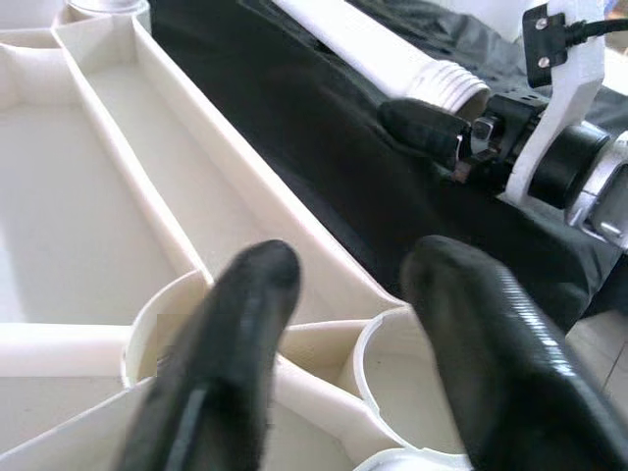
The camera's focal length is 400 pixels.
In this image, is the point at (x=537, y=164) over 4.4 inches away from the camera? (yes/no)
yes

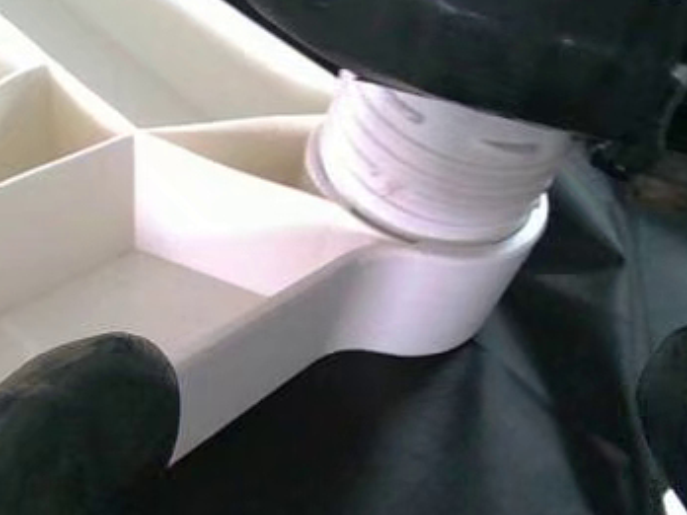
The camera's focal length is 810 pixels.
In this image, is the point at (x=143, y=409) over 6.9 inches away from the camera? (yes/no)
no

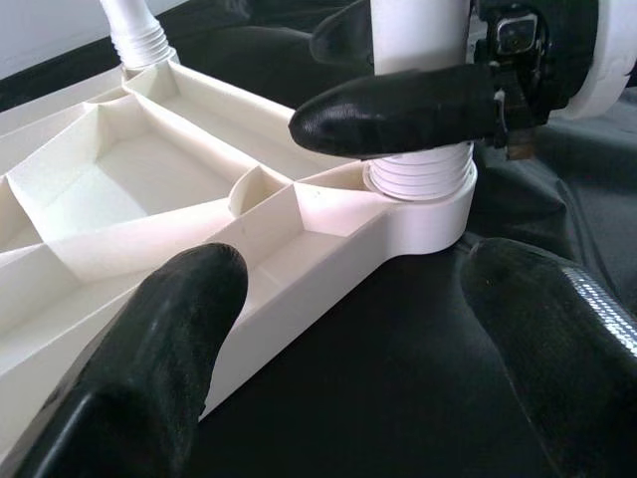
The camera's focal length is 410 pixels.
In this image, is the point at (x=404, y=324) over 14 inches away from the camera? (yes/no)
no

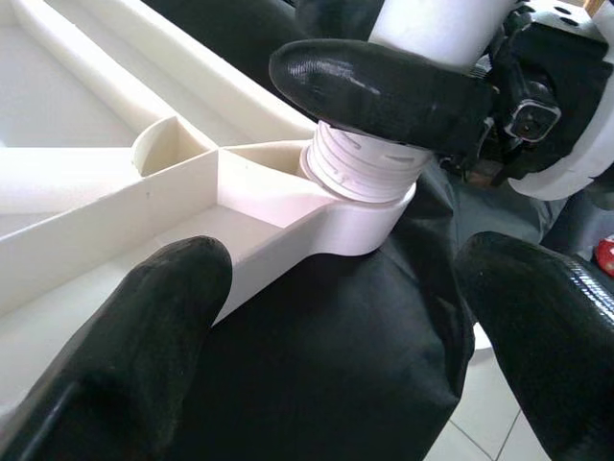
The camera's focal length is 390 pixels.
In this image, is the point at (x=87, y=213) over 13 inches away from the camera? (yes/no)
no

